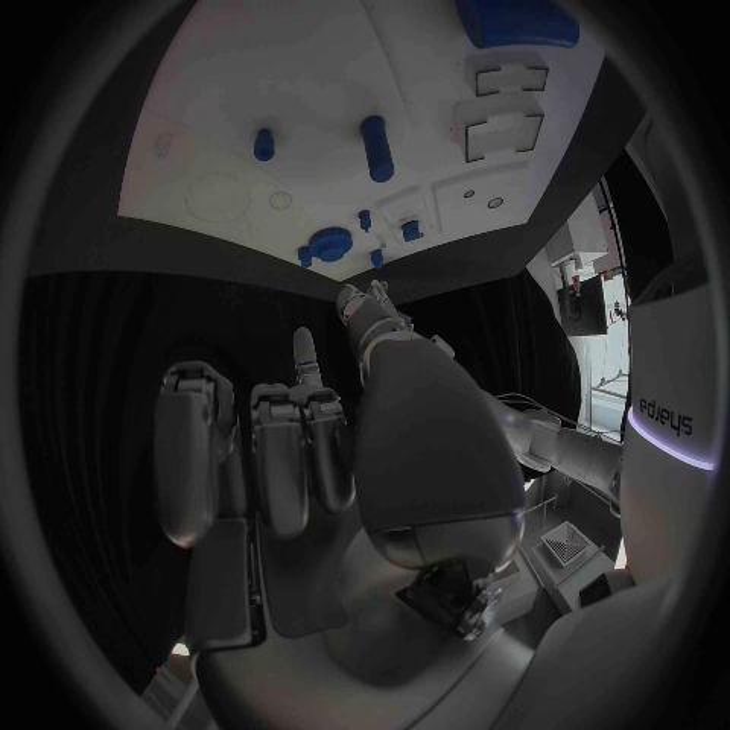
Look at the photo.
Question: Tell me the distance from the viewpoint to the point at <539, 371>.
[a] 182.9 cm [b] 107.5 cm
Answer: b

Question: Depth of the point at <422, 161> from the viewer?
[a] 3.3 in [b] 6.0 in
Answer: b

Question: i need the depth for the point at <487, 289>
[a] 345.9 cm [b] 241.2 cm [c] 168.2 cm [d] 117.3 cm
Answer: d

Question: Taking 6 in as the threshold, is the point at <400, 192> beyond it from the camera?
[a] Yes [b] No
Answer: a

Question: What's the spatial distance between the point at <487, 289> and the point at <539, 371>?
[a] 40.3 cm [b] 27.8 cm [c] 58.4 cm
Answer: c

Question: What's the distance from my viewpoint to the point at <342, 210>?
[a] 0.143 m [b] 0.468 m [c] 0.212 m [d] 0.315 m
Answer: c

